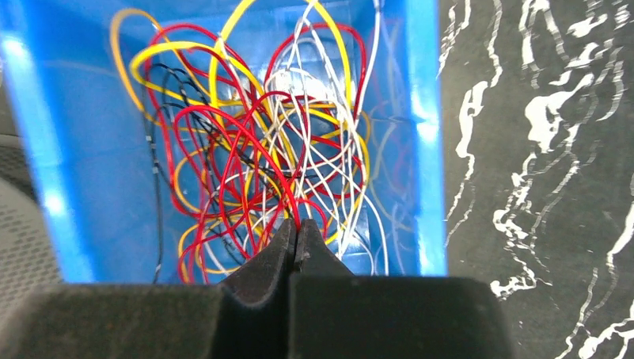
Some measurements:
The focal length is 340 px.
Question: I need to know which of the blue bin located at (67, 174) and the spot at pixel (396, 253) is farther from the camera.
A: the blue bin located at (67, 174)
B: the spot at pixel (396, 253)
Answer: B

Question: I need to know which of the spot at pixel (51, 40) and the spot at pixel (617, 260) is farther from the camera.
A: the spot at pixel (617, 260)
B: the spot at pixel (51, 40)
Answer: A

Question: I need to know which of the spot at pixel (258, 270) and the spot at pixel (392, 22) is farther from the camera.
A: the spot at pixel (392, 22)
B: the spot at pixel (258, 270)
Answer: A

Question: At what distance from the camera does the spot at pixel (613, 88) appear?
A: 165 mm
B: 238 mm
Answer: B

